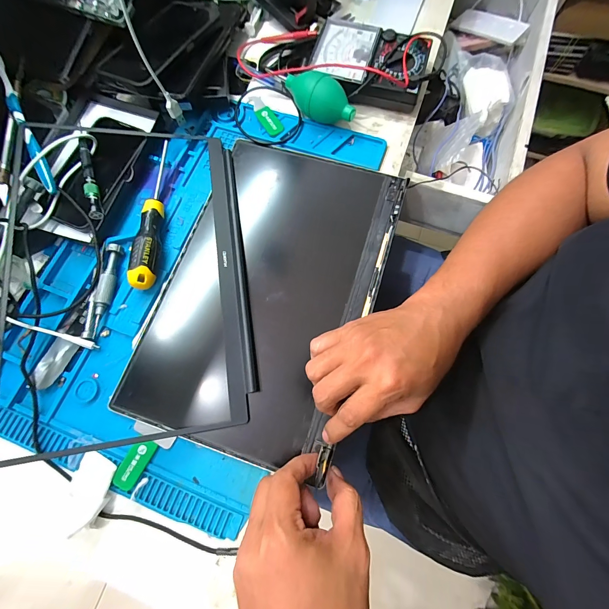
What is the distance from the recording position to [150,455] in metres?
0.285

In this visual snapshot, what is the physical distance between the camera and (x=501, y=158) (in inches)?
17.32

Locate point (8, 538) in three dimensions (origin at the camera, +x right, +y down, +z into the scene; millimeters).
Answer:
(-1040, 823, 1023)

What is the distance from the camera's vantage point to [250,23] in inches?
17.25

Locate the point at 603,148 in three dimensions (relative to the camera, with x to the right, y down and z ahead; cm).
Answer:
(26.9, -14.0, 26.2)

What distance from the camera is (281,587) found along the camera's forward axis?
17.5 cm

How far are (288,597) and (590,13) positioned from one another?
4.219 feet

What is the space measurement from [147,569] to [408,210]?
529 mm

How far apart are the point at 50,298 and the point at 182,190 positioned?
196 mm

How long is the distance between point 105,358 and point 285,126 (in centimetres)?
36.0

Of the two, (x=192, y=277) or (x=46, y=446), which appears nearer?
(x=46, y=446)

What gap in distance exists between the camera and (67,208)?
349mm

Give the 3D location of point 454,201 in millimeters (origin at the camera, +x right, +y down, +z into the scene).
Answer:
(207, -143, 403)

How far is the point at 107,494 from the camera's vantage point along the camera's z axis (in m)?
0.273

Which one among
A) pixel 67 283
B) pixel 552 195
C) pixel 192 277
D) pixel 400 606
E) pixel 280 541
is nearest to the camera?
pixel 280 541

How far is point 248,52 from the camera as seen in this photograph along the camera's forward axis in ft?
1.460

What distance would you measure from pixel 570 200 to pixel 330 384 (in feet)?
0.909

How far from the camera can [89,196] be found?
0.334m

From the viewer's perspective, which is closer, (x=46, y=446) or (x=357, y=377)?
(x=357, y=377)

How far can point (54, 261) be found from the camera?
1.115 feet

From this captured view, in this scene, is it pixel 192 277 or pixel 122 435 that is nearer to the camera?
pixel 122 435

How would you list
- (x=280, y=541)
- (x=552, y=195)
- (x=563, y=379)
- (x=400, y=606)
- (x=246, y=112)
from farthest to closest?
(x=400, y=606) → (x=246, y=112) → (x=552, y=195) → (x=563, y=379) → (x=280, y=541)

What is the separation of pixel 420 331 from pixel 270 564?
0.636ft
